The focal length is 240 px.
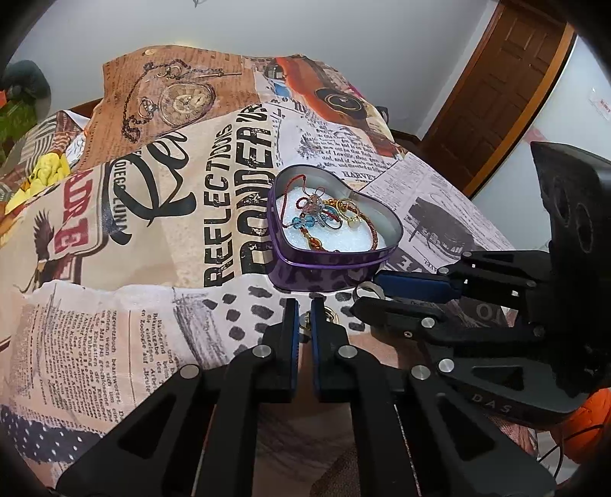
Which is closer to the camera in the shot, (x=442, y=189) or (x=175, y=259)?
(x=175, y=259)

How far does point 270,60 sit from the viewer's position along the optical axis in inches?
23.49

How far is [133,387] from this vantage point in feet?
0.27

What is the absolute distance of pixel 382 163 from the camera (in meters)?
0.30

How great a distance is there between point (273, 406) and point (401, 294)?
0.344 ft

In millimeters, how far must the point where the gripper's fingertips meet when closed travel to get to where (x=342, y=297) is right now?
30

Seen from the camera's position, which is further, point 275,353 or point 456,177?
point 456,177

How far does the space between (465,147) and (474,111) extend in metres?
0.34

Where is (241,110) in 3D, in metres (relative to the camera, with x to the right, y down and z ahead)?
(-0.106, -0.223, 0.329)

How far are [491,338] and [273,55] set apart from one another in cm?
154.1

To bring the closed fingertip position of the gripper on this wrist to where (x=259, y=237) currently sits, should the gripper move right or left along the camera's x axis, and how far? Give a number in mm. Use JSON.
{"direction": "left", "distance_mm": 32}

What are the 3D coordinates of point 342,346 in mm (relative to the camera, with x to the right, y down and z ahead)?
(14, 38, 82)

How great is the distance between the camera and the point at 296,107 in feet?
1.25

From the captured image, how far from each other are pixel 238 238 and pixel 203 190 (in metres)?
0.07

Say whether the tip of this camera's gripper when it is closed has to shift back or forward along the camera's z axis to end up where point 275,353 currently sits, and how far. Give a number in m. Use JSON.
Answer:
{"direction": "back", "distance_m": 0.051}

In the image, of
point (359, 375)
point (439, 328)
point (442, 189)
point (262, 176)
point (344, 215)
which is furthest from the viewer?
point (442, 189)

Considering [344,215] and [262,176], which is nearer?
[344,215]

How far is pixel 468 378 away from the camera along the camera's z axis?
6.5 centimetres

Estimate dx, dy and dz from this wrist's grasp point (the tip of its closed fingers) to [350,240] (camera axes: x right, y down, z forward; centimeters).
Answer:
(3.0, -3.9, 2.6)

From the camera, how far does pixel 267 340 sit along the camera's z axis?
9.2 cm

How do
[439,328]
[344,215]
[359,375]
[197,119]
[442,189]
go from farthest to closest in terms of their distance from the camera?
[197,119] > [442,189] > [344,215] > [439,328] > [359,375]

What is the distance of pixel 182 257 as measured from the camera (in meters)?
0.15

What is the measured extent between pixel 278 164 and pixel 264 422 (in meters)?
0.23

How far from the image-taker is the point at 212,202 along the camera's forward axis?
0.18m

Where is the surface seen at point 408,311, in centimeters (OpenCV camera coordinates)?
(5.4, 3.4, 11.3)

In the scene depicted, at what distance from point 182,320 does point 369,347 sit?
108mm

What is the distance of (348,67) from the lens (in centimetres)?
123.2
